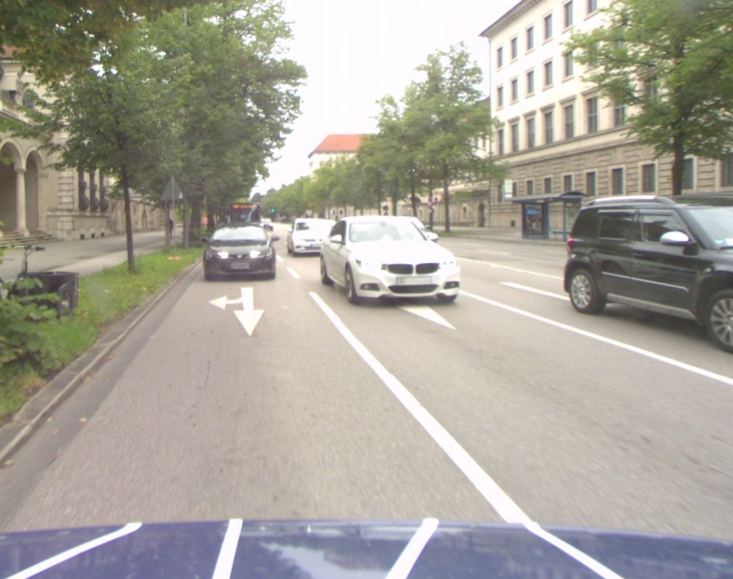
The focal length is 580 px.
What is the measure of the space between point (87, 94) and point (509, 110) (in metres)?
52.7

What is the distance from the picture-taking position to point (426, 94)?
47464mm

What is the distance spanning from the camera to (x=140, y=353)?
22.8 feet

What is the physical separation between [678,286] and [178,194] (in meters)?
14.9

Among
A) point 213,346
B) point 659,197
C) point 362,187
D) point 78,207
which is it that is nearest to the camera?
point 213,346

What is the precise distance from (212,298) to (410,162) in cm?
4523

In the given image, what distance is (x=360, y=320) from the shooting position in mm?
9406

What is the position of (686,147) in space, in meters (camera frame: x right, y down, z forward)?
(11.52, -5.47, 24.58)

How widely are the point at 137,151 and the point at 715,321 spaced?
36.5ft

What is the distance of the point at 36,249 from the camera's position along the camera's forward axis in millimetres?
26357

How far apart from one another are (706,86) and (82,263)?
887 inches

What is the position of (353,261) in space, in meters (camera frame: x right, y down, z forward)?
(-0.34, -0.50, 10.29)

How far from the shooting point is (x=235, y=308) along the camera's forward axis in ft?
33.5

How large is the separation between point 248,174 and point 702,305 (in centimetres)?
4000

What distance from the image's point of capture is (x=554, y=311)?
33.0 feet

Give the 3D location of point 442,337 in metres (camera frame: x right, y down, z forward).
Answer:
(0.89, 0.61, 8.26)

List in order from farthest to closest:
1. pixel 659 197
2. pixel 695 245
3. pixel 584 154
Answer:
1. pixel 584 154
2. pixel 659 197
3. pixel 695 245

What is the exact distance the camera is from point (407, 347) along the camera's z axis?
7652 millimetres

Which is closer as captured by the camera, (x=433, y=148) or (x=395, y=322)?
(x=395, y=322)

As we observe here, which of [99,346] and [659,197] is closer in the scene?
[99,346]

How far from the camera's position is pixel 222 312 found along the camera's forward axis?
972 cm

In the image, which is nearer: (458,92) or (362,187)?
(458,92)

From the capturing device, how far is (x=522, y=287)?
13.3 metres
